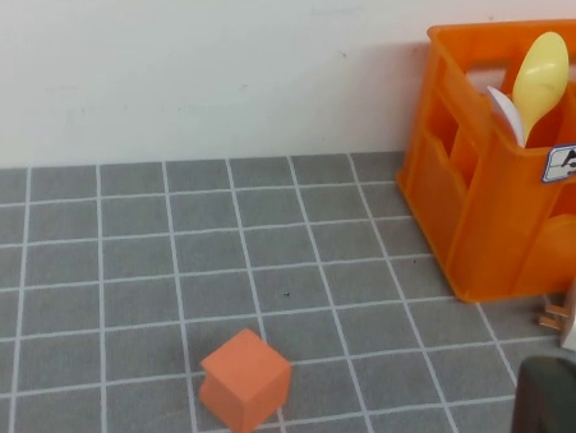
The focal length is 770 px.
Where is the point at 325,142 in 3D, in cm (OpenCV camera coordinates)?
(3.1, -6.1, 63.7)

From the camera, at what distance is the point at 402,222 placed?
594 mm

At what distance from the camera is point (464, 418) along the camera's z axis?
1.541ft

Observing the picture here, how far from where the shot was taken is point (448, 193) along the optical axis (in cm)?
52.9

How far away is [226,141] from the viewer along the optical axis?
0.619m

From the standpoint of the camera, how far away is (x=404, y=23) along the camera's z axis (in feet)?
1.870

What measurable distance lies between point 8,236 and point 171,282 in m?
0.124

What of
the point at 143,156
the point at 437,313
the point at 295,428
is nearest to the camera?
the point at 295,428

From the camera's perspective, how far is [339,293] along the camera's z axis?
53.4 cm

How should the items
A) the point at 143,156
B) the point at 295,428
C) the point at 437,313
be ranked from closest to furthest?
the point at 295,428, the point at 437,313, the point at 143,156

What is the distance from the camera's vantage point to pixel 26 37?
527mm

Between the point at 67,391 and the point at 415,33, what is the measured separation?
0.351 m

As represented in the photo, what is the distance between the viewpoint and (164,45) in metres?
0.548

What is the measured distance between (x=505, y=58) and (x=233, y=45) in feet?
0.641

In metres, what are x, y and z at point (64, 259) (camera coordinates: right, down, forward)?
(-0.155, 0.030, 0.534)

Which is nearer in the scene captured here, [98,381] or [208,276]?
[98,381]

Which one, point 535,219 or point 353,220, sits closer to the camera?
point 535,219

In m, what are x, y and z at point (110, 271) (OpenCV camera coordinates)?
(-0.122, 0.038, 0.530)

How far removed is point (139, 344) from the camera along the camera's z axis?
1.597 ft

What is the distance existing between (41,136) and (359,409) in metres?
0.313

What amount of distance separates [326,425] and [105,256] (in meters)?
0.198

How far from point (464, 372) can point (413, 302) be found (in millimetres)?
62

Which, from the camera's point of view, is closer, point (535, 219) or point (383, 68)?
point (535, 219)
